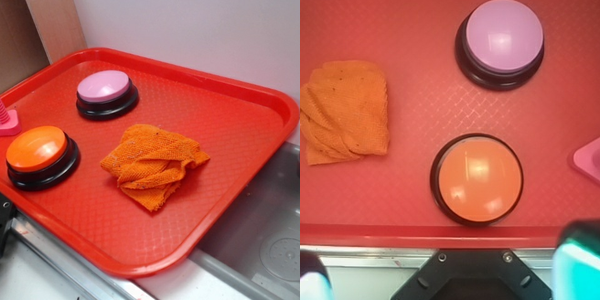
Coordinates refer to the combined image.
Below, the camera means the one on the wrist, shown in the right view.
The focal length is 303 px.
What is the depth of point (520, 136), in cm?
29.4
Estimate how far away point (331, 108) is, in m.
0.26
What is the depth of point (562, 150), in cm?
29.4
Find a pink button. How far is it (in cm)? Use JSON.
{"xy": [502, 38], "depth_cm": 26.8}
